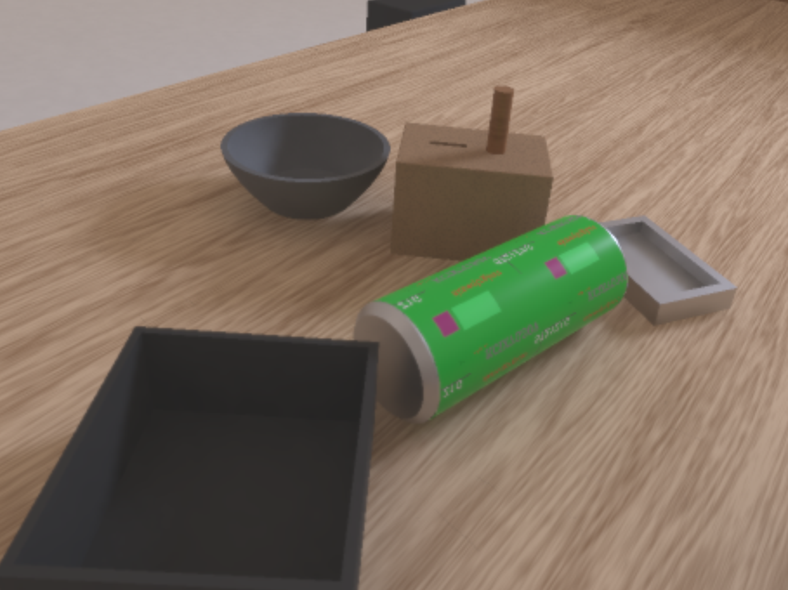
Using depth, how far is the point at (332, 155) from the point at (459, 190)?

13 cm

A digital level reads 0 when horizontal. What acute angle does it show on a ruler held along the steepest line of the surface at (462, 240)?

90°

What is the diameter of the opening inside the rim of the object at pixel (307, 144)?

9 cm

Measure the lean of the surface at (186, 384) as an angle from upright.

0°

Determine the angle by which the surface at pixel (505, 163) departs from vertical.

89°

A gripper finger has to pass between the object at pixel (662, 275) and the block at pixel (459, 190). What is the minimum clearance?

2 cm

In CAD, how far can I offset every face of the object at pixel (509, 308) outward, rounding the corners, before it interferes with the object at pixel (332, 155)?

10 cm

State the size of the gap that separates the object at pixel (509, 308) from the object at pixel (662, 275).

2 cm

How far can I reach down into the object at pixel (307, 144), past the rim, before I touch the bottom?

3 cm

